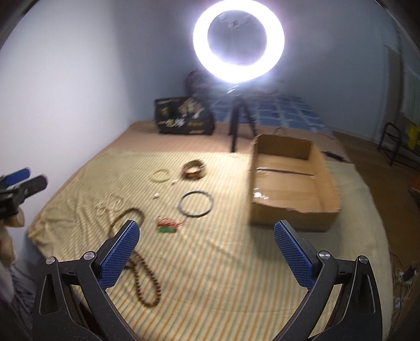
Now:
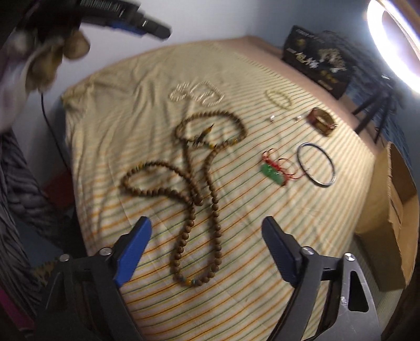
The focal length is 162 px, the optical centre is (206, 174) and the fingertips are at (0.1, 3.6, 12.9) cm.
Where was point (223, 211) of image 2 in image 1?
[149, 262]
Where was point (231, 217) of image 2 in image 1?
[155, 262]
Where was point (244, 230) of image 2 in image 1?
[164, 265]
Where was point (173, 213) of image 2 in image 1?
[127, 275]
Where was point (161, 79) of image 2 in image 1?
[87, 203]
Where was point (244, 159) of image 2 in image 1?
[148, 231]
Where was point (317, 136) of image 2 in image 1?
[191, 184]
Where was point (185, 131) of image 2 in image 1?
[113, 232]
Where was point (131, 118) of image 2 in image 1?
[83, 238]
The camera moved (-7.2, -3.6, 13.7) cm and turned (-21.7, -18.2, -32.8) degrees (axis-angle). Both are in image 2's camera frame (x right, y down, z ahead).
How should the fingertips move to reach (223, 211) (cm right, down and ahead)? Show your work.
Match in image 1: (149, 262)
Lens distortion: too large to triangulate
Depth by eye ≈ 15.1 cm
Right of the camera ≈ 1.6 cm
Down from the camera ≈ 3.6 cm
From the fingertips = (right, down, depth) - fingertips = (1.6, 3.6, 15.1) - (0.1, 3.6, 12.9) = (1.5, 0.0, 2.2) cm
Between the fingers? no
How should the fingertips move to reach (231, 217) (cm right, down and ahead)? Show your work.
Match in image 1: (155, 262)
Lens distortion: too large to triangulate
Depth by eye ≈ 14.9 cm
Right of the camera ≈ 2.4 cm
Down from the camera ≈ 4.2 cm
From the fingertips = (right, down, depth) - fingertips = (2.4, 4.2, 14.9) - (0.1, 3.6, 12.9) = (2.3, 0.6, 2.0) cm
Between the fingers? no
